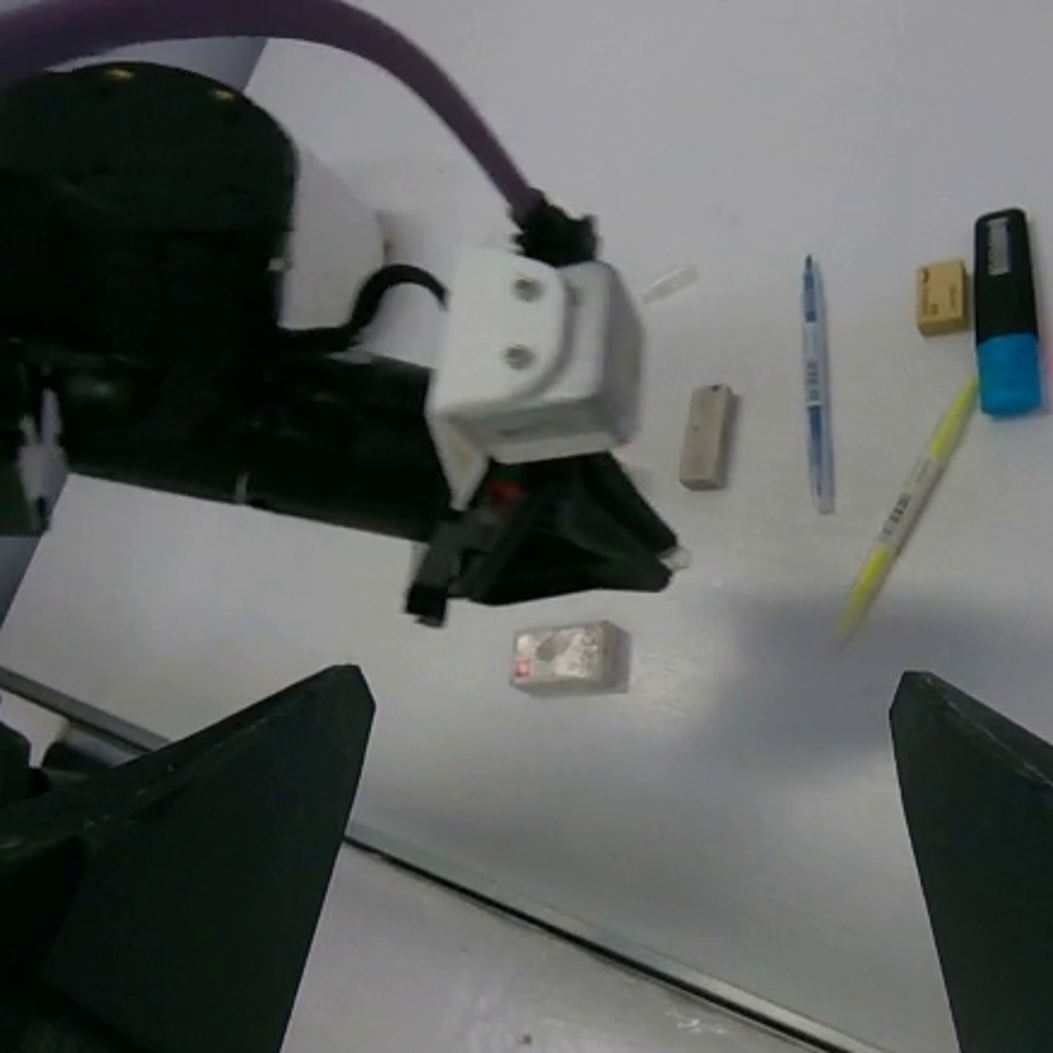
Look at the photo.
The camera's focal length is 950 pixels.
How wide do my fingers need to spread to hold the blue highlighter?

0.026 metres

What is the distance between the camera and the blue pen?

0.480 metres

